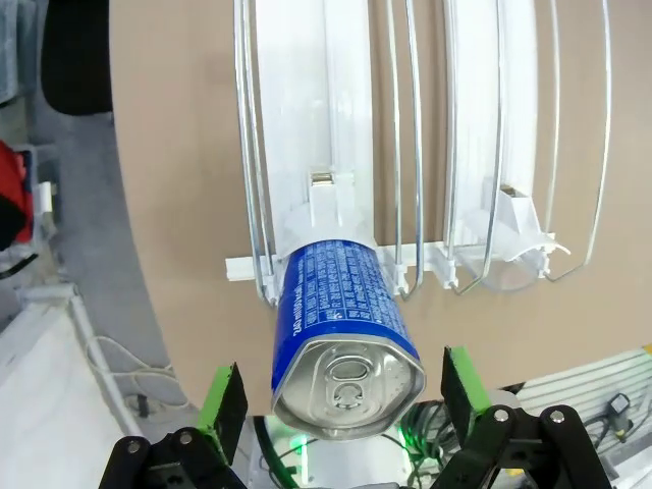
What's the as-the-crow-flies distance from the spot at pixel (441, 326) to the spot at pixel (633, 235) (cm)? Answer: Roughly 21.1 centimetres.
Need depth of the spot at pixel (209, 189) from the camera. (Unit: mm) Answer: The camera is 224 millimetres from the spot at pixel (209, 189).
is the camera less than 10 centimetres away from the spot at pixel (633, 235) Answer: Nope.
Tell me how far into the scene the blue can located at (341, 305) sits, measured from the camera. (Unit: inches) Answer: Somewhere near 4.8 inches.
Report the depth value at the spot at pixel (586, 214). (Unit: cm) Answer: That's 25.3 centimetres.
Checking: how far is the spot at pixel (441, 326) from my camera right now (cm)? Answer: Approximately 28.6 centimetres.
